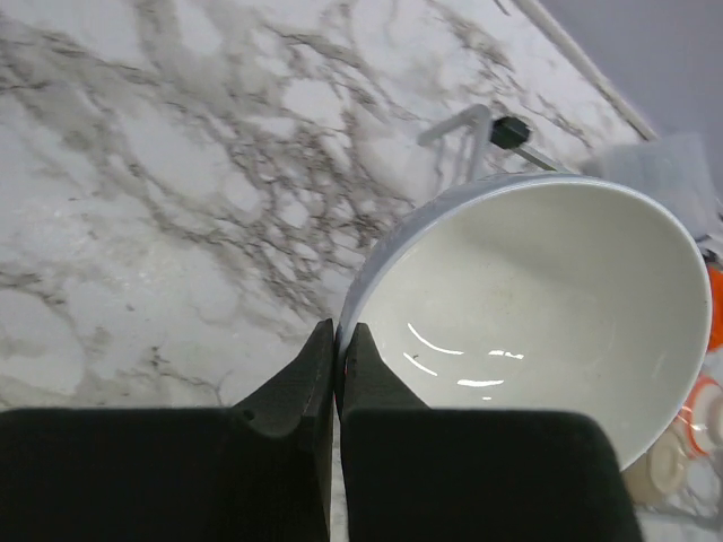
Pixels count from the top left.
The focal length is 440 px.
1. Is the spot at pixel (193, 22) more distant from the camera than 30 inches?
no
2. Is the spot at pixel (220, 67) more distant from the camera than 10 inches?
yes
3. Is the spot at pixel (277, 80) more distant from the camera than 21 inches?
no
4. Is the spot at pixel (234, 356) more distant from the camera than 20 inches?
no
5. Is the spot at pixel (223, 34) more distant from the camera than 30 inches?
no
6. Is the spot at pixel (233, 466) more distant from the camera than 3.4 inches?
no
